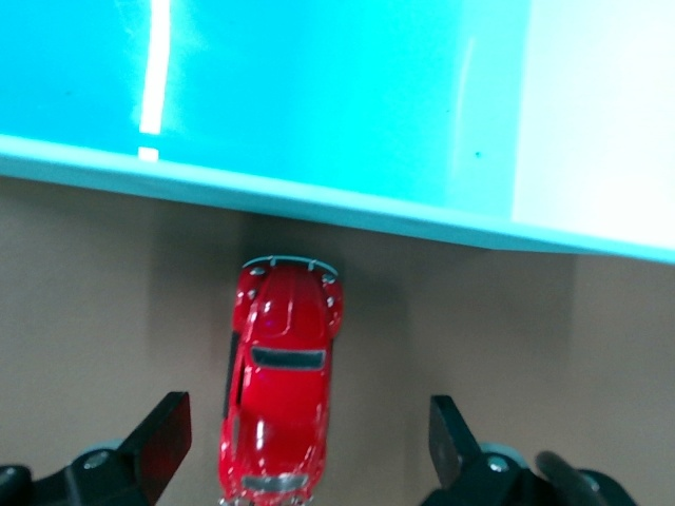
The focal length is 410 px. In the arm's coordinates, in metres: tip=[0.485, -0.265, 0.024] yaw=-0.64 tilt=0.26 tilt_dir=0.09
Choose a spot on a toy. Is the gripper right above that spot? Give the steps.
Toy: at (280, 384)
Going straight down, the gripper lands at: (313, 403)
Offset right in the picture: about -0.014 m
Offset up in the picture: about 0.008 m
Picture right, in the arm's axes = (cos(yaw), sin(yaw)) = (cos(-0.64), sin(-0.64)) = (0.802, -0.597)
Picture up, in the arm's axes = (-sin(yaw), cos(yaw)) = (0.597, 0.802)
Move = offset right * picture right + offset up * picture up = -0.014 * (0.802, -0.597) + 0.008 * (0.597, 0.802) = (-0.006, 0.015) m
New position = tip + move = (0.485, -0.265) + (-0.006, 0.015) = (0.479, -0.250) m
Length of the move = sqrt((-0.006)^2 + 0.015^2) = 0.016 m
Lined up (within 0.02 m)? 0.016 < 0.02, so yes
